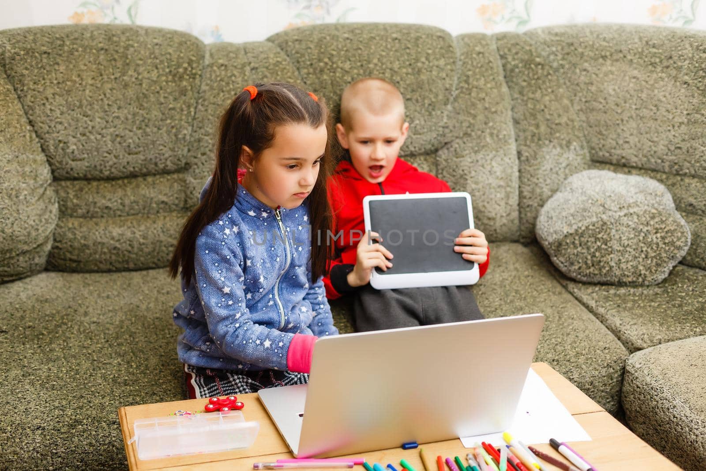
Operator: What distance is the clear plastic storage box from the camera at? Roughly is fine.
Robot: The camera is 1.4m from the clear plastic storage box.
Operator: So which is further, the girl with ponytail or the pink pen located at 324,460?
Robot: The girl with ponytail.
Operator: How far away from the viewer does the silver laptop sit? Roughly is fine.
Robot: Estimated at 1.3m.
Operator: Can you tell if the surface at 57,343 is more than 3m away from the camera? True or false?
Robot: False.
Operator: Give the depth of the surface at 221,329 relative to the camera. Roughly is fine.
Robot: That's 1.6m.
